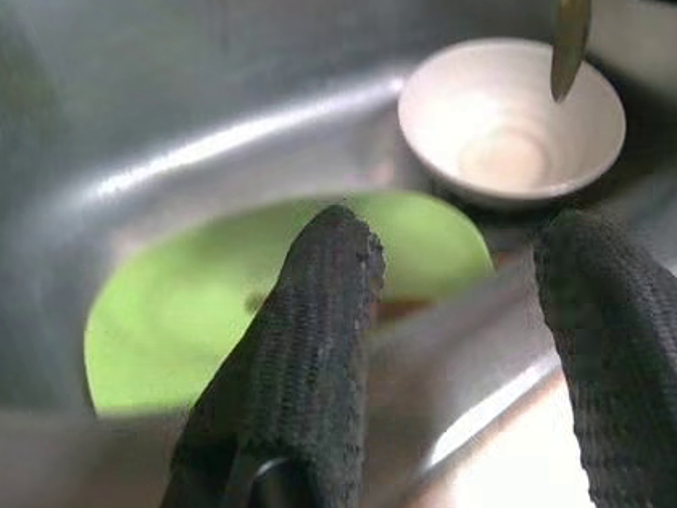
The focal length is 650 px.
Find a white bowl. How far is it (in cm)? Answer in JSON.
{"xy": [511, 124], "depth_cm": 48.5}
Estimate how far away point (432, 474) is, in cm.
13.6
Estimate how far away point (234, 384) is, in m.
0.066
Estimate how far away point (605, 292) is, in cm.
7.7
